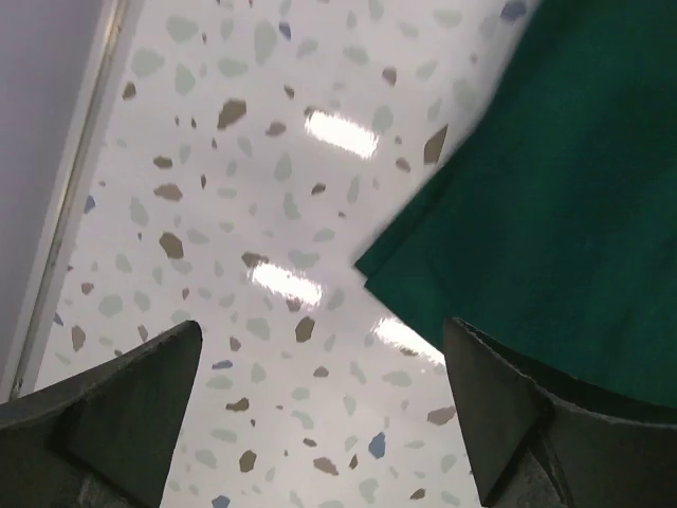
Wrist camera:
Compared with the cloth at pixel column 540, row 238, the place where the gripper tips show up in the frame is lower.
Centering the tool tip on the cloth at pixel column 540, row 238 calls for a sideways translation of 13.3 cm right.
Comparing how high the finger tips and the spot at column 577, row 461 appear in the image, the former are higher.
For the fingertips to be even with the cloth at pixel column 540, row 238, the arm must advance 10.2 cm.
